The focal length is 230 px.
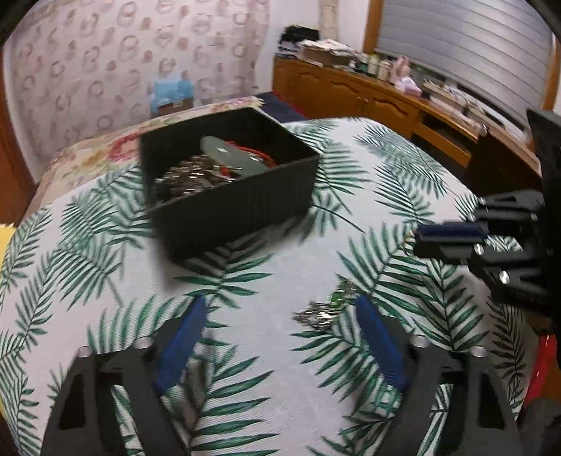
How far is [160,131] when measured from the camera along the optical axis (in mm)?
189

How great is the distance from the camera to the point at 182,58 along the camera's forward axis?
4.493 ft

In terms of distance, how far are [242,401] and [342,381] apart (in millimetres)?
60

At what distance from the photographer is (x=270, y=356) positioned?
0.393ft

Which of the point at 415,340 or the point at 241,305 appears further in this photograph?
the point at 241,305

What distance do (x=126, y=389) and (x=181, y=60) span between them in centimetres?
212.8

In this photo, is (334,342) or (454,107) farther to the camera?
(454,107)

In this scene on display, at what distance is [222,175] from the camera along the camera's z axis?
0.656 feet

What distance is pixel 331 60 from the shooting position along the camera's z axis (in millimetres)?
1303

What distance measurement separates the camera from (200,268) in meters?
0.156

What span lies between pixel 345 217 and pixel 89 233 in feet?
0.823

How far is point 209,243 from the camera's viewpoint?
0.529 ft

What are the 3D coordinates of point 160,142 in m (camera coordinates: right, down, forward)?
(-0.121, -0.088, 0.195)

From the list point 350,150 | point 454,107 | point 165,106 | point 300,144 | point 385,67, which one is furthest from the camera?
point 165,106

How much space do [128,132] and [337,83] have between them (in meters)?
1.382

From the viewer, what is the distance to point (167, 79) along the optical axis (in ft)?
4.696

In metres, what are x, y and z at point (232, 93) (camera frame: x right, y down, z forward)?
(-0.439, -1.248, 1.805)

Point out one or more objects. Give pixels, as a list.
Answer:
- black box [227,177]
